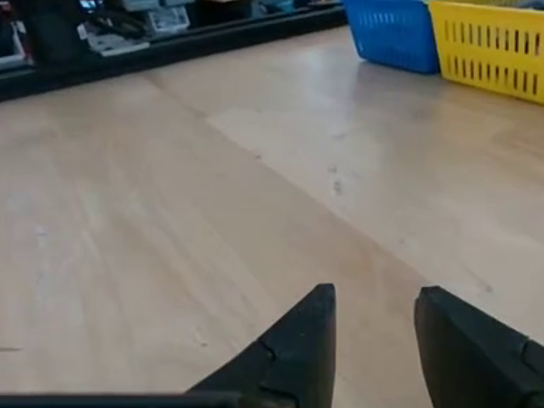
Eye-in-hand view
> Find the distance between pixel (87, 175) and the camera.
around 280 millimetres
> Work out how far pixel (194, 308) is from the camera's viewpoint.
around 156 millimetres
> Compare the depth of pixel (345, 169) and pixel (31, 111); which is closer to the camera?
pixel (345, 169)
